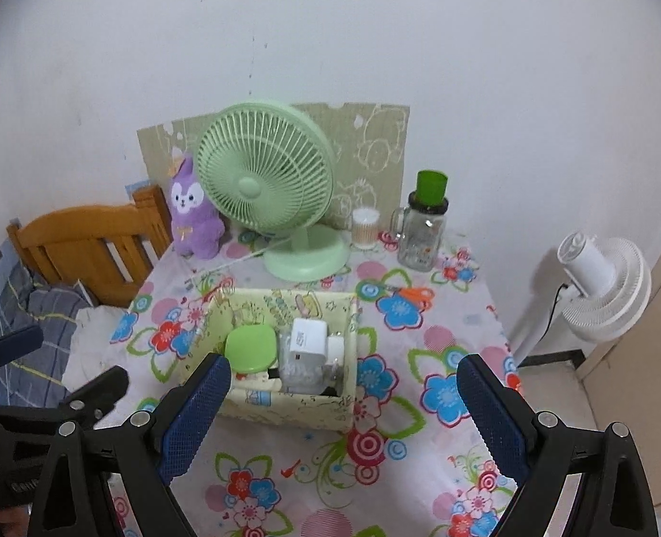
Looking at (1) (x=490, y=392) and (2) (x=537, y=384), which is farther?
(2) (x=537, y=384)

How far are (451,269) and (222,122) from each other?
482 mm

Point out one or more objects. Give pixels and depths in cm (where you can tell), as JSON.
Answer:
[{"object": "white floor fan", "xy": [602, 282]}, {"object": "white charger", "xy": [310, 337], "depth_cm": 36.4}, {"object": "green rounded case", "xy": [250, 347], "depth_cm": 38.3}]

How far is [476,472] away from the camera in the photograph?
0.875 feet

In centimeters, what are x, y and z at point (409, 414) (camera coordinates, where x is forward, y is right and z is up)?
(34.2, 10.2, -19.2)

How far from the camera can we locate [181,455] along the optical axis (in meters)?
0.067

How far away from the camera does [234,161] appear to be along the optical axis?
35.4 centimetres

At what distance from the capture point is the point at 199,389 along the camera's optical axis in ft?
0.282

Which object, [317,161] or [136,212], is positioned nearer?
[317,161]

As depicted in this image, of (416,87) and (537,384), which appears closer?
(416,87)

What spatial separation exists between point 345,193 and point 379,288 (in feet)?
0.748

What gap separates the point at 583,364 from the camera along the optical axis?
0.960 metres

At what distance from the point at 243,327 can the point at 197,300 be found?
16.3 cm

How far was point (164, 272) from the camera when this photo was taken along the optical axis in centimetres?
58.1

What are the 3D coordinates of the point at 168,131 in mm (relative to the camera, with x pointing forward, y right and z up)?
(527, -361, 304)

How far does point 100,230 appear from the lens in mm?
662

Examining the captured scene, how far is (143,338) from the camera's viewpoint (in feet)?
1.460

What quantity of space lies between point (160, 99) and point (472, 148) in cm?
67.1
